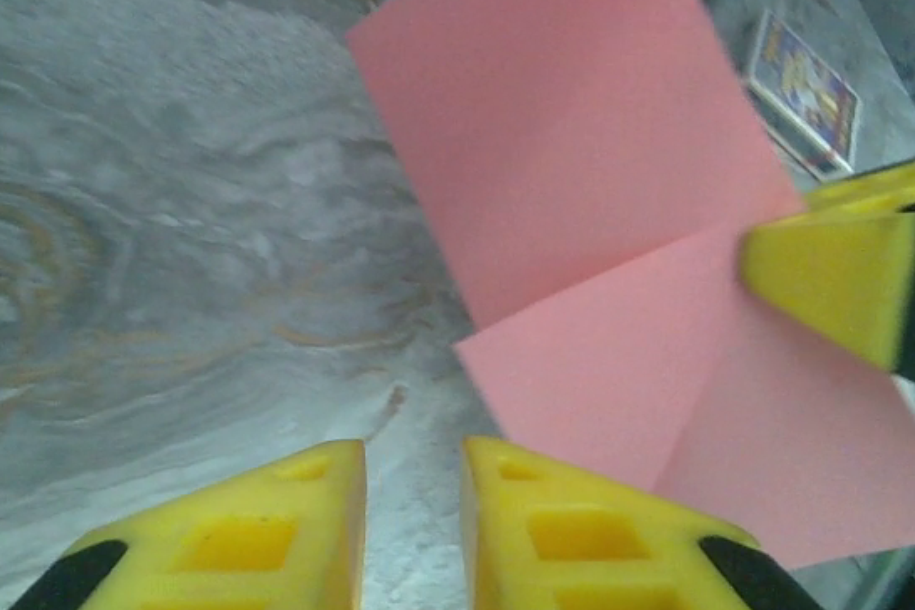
* **the folded sheet at x=578, y=108 offset from the gripper tips along pointing direction:** 10.5 cm.
* **the folded sheet at x=578, y=108 offset from gripper (L/R):** Right by 4.5 cm.
* **required lateral move for the small printed card at x=805, y=91:** Right.
* **the small printed card at x=805, y=91 depth along approach from fingertips:** 29.8 cm.
